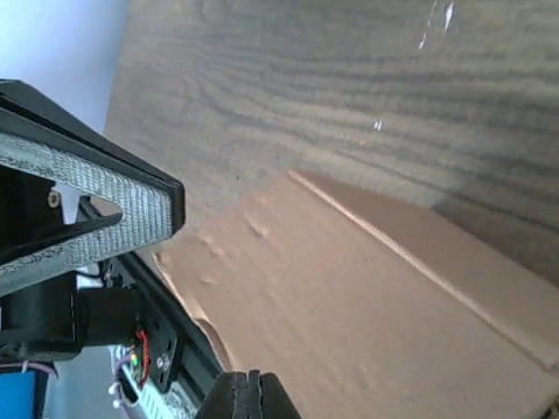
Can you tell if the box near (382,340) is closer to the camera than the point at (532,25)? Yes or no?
yes
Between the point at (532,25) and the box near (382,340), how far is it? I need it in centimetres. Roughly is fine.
approximately 17 cm
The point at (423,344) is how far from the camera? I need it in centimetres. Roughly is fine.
approximately 12 cm
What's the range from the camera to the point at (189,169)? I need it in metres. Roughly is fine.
approximately 0.44 m
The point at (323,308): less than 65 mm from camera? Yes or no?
no
